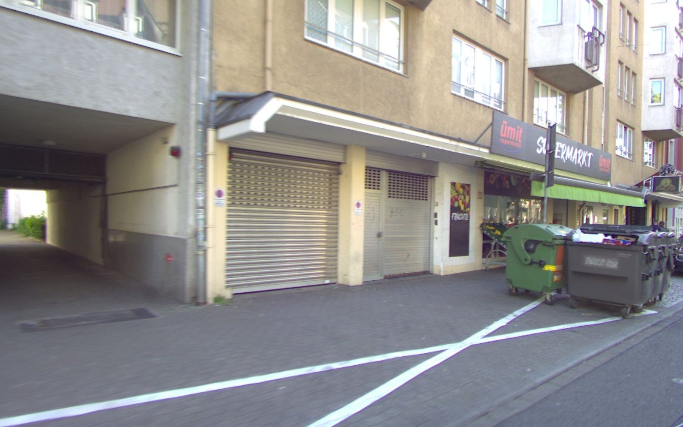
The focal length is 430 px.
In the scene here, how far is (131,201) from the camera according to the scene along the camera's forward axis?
9.43 meters

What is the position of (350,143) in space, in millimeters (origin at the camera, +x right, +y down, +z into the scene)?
(201, -1477, 9374)

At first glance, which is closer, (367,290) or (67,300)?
(67,300)

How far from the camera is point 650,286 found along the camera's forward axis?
7.29 metres

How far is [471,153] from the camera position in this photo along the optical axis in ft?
34.4

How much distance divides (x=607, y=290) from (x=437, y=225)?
4785mm

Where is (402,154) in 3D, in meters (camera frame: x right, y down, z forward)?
(1.52, -1.41, 10.59)

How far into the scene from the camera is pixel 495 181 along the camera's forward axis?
13480 millimetres

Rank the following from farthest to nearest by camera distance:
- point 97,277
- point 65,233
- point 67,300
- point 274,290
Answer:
point 65,233
point 97,277
point 274,290
point 67,300

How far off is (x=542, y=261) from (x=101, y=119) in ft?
27.1

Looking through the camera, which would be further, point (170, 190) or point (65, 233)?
point (65, 233)

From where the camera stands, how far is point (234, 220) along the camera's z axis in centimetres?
788

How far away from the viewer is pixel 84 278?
9.00 metres

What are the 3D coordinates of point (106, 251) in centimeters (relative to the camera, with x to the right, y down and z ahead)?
(-616, 96, 1105)

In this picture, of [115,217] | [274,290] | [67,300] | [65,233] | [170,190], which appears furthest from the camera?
[65,233]

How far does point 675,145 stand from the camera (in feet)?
95.0

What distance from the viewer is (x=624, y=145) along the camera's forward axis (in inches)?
855

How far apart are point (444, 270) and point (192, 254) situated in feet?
23.2

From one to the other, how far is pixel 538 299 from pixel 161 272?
7121 mm

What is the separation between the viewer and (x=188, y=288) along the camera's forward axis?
6.83 metres

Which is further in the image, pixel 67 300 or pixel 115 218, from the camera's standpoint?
pixel 115 218

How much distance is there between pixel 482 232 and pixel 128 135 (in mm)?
9673

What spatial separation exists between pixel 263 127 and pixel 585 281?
21.3 feet
